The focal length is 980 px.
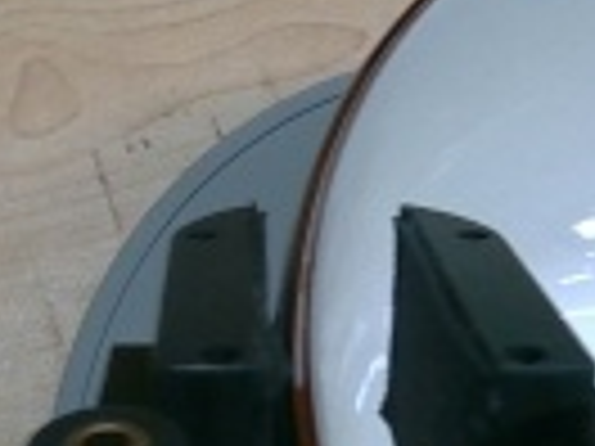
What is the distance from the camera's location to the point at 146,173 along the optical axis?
159 mm

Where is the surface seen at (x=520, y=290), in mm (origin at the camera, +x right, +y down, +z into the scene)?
(19, 6, 86)

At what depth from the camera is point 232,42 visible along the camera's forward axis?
174mm

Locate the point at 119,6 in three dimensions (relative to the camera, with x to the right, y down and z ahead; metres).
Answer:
(-0.031, -0.037, 0.173)

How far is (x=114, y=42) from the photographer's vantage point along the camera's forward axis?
17.0 cm

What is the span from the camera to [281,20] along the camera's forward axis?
17.8 centimetres

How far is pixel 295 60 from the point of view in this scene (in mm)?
175

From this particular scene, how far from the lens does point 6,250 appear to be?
0.149 m

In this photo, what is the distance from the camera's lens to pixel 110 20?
0.172 meters

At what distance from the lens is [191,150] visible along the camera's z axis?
0.163m

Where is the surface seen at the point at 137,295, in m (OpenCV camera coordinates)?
(-0.024, 0.011, 0.146)

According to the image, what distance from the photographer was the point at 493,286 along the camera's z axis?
86 millimetres
